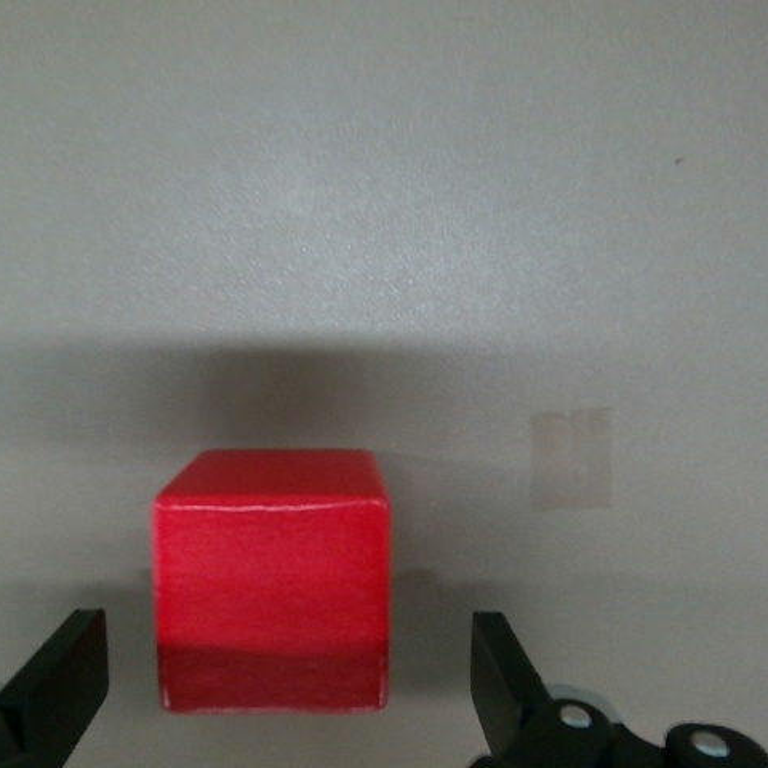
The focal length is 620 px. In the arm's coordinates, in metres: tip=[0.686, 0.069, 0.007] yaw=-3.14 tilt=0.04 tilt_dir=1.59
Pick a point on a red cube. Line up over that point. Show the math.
Red cube: pixel (272, 576)
Spot straight below the gripper: (290, 625)
Error right in the picture ~ -0.001 m
Error up in the picture ~ 0.026 m
Picture right, in the arm's axes = (cos(yaw), sin(yaw)) = (cos(-3.14), sin(-3.14)) = (-1.000, -0.002)
Picture up, in the arm's axes = (-sin(yaw), cos(yaw)) = (0.002, -1.000)
Move = error right * picture right + error up * picture up = -0.001 * (-1.000, -0.002) + 0.026 * (0.002, -1.000) = (0.001, -0.026) m
Goal = tip + move = (0.686, 0.069) + (0.001, -0.026) = (0.687, 0.043) m
Distance to move = sqrt(0.001**2 + (-0.026)**2) = 0.026 m
Lined up before moving (within 0.02 m)? 0.026 >= 0.02, so no
